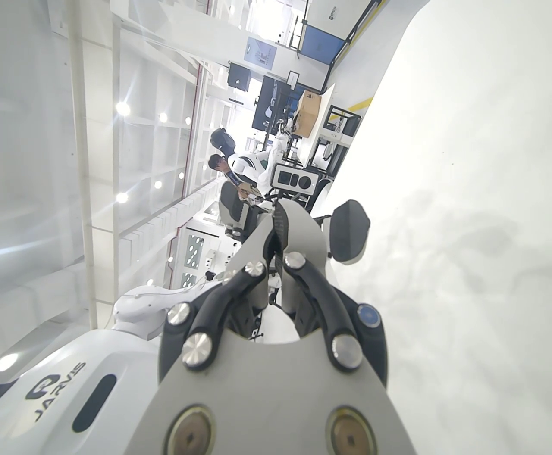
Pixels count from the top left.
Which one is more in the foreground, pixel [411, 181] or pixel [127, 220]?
pixel [411, 181]
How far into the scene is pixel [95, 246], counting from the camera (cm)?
322 cm
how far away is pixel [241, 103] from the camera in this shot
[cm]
509 cm
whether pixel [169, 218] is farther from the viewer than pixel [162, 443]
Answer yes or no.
yes
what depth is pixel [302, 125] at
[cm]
160 cm
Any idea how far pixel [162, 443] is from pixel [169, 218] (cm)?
548 cm
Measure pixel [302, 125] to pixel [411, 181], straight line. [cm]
149 cm
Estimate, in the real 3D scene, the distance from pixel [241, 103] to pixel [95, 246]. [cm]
451 cm
